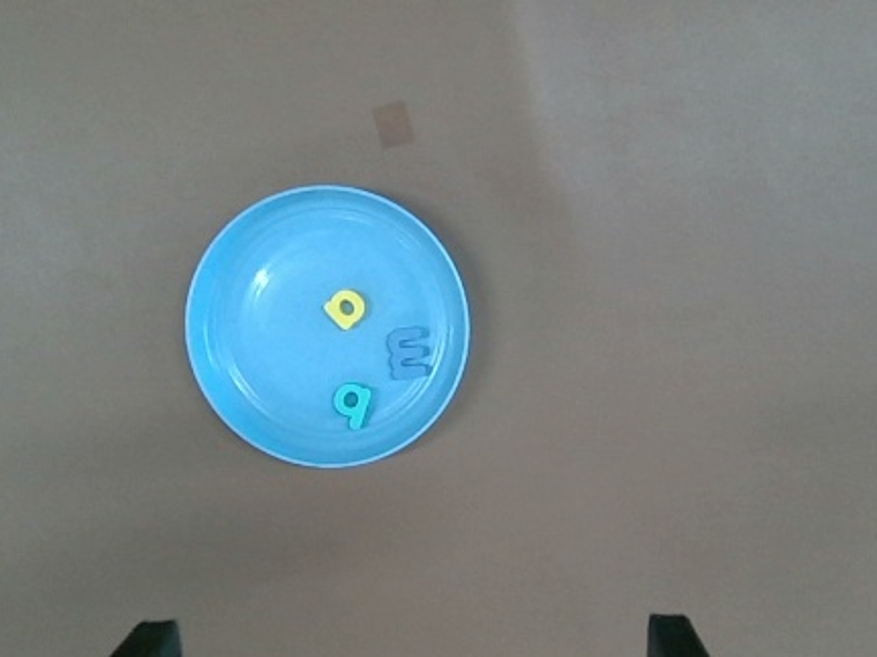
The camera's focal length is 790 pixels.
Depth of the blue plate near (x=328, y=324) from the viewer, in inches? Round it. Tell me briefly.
The blue plate near (x=328, y=324) has a depth from the camera of 22 inches.
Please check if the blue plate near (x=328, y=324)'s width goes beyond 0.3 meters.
No
